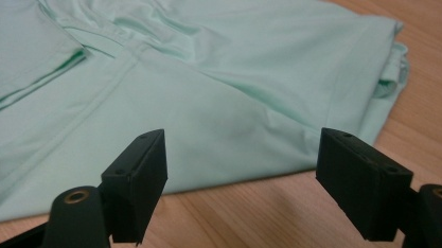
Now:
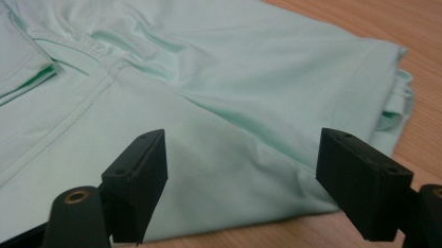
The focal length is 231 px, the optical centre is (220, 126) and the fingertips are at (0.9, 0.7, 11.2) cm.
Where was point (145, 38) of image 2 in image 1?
[162, 23]
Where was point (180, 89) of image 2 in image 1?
[198, 67]
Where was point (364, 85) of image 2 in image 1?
[362, 57]
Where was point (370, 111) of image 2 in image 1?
[367, 81]
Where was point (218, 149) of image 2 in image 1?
[234, 118]
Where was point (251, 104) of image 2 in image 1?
[262, 79]
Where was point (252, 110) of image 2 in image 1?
[263, 84]
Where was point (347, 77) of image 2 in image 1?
[347, 52]
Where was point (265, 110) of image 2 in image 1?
[274, 84]
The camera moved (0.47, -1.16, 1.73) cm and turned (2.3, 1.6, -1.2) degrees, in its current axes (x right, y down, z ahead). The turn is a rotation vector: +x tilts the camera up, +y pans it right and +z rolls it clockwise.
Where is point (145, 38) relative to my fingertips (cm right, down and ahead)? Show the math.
In image 1: (162, 23)
Lens distortion: small
With the camera's turn undone = (162, 23) rotated by (-2.3, -1.6, 1.2) degrees = (158, 32)
Shift in x = 158 - 145 = 13 px
Pixels from centre = 158 - 220 = -62 px
Depth = (focal length × move right - pixels from centre × move ahead) / shift = (231 × 0.47 - (-62) × 1.73) / 13 = (108.57 - (-107.26)) / 13 = 215.83 / 13 = 16.6 cm
Right of the camera = (x - centre x) × depth / focal length = (145 - 220) × 16.6 / 231 = -5.4 cm
Down from the camera = (y - centre y) × depth / focal length = (38 - 126) × 16.6 / 231 = -6.3 cm
From the fingertips = (right, down, depth) - fingertips = (-5.4, -6.3, 16.6) - (0.9, 0.7, 11.2) = (-6.3, -7.0, 5.4) cm
If I closed now, would that point be between the fingertips? no
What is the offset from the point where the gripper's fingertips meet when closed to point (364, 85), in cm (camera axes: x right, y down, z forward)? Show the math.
In image 1: (362, 57)
Lens distortion: small
With the camera's turn undone = (362, 57) rotated by (-2.3, -1.6, 1.2) degrees = (353, 71)
Shift in y = 71 - 85 = -14 px
Pixels from centre = 71 - 126 = -55 px
Depth = (focal length × move down - pixels from centre × move ahead) / shift = (231 × (-1.16) - (-55) × 1.73) / (-14) = (-267.96 - (-95.15)) / (-14) = -172.81 / (-14) = 12.3 cm
Right of the camera = (x - centre x) × depth / focal length = (364 - 220) × 12.3 / 231 = 7.7 cm
Down from the camera = (y - centre y) × depth / focal length = (85 - 126) × 12.3 / 231 = -2.2 cm
From the fingertips = (right, down, depth) - fingertips = (7.7, -2.2, 12.3) - (0.9, 0.7, 11.2) = (6.8, -2.9, 1.1) cm
If I closed now, would that point be between the fingertips? no
